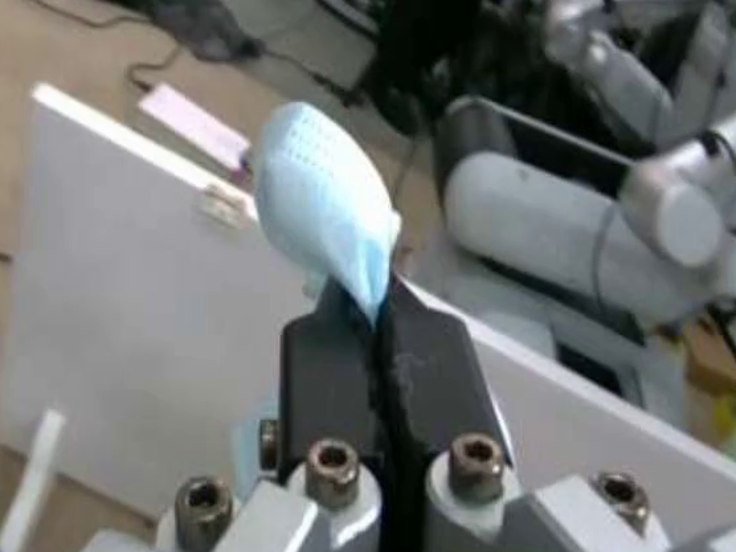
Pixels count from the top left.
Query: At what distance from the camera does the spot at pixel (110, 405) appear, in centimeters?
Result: 75.6 cm
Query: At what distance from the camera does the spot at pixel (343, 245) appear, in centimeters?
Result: 12.5 cm
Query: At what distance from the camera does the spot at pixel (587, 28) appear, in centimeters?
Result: 139.3 cm
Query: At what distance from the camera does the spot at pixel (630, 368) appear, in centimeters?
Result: 125.7 cm
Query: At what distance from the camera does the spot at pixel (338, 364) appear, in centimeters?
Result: 11.5 cm
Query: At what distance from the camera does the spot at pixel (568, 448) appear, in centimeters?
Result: 76.1 cm
